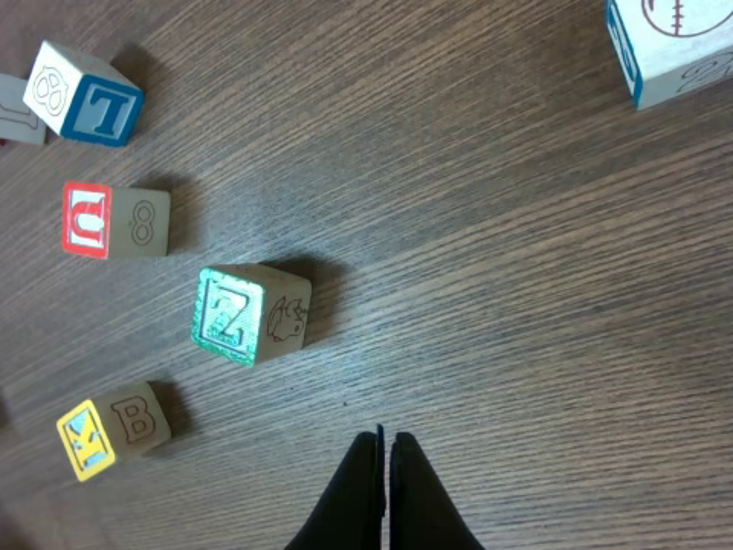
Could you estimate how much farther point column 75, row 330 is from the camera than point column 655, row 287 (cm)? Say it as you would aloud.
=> Twelve centimetres
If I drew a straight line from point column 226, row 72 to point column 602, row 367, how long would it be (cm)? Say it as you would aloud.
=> Eighteen centimetres
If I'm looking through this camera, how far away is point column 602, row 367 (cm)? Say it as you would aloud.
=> Fifteen centimetres
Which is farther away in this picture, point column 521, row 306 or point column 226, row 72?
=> Point column 226, row 72
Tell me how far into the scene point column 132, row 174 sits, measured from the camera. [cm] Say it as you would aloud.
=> Twenty-four centimetres
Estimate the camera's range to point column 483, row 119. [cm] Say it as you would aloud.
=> Sixteen centimetres
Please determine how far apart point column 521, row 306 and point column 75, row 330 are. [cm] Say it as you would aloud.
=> Twenty-three centimetres
